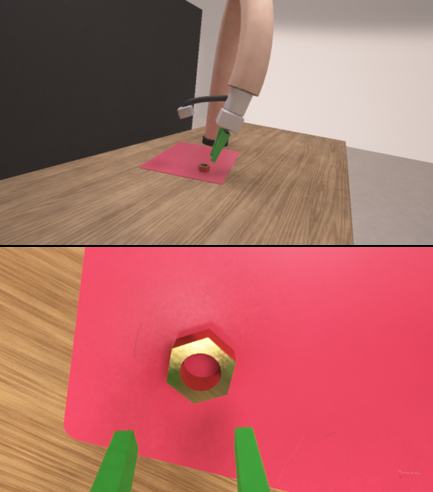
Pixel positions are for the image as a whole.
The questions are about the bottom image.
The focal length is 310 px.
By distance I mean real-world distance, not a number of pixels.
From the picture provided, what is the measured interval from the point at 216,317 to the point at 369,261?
0.207 feet

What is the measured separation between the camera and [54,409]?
14.8 centimetres

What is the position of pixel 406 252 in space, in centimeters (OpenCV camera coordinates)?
(7.3, -4.5, 11.7)

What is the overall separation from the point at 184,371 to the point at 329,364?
0.064m

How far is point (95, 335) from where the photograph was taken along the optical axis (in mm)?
131

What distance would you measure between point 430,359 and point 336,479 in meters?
0.074

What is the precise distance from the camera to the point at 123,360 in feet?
0.445

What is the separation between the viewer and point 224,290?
0.403 ft

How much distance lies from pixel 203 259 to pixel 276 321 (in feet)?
0.129

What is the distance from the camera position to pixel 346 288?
12.2cm

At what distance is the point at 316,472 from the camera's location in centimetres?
15.9

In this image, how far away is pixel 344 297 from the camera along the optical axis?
0.124m

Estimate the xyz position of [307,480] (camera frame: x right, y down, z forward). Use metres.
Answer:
(0.047, 0.058, 0.161)

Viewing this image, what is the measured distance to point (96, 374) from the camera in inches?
5.45
